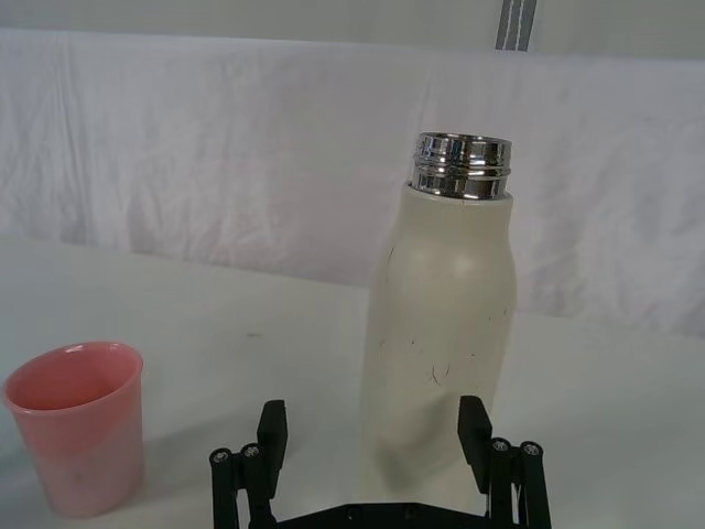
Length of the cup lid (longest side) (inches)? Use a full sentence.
The longest visible dimension of the cup lid is 4.0 inches.
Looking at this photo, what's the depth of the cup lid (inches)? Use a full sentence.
Measured from the camera, the cup lid is 8.7 inches away.
